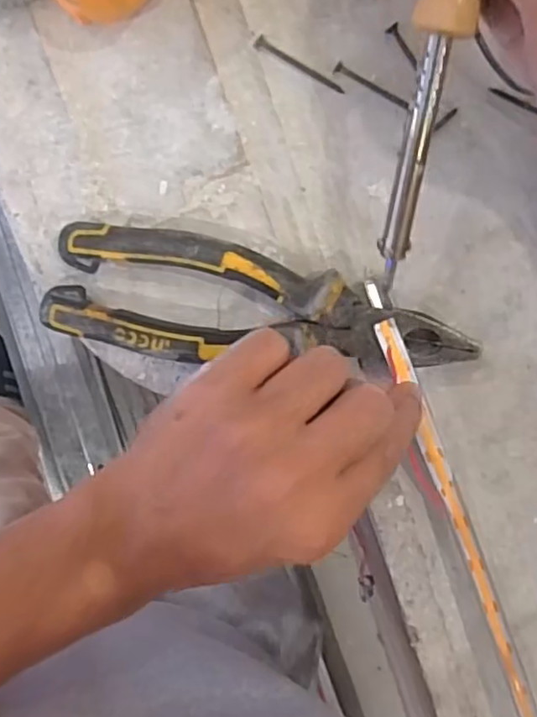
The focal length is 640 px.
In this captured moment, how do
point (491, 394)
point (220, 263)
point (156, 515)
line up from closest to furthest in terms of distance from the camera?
point (156, 515) < point (220, 263) < point (491, 394)

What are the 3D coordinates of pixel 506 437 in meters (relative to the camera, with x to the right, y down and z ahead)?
(0.123, 0.040, 0.338)

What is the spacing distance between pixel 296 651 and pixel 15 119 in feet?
1.247

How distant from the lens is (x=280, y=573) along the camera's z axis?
481 millimetres

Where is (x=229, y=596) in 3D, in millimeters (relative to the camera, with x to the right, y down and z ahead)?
(-27, 159, 443)

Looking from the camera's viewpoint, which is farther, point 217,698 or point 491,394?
point 491,394

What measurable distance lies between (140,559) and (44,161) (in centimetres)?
19.1

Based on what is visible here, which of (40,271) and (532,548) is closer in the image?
(40,271)

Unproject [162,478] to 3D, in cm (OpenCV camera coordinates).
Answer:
(-3.9, 4.3, 23.6)

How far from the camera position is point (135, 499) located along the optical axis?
243mm

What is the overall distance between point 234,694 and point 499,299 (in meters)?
0.224

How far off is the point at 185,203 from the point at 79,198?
5.2cm

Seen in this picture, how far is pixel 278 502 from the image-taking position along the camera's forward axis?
22.3 centimetres

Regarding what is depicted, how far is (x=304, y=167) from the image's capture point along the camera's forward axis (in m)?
0.309

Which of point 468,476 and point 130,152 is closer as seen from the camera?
point 130,152

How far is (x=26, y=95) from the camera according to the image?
11.70 inches

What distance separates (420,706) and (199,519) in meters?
0.206

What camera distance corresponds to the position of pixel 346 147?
308mm

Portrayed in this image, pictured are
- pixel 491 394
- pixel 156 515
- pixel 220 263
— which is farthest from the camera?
pixel 491 394

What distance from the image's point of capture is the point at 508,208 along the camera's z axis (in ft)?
1.036

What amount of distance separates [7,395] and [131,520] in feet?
3.209

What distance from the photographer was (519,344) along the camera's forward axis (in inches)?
12.93

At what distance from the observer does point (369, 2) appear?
294mm
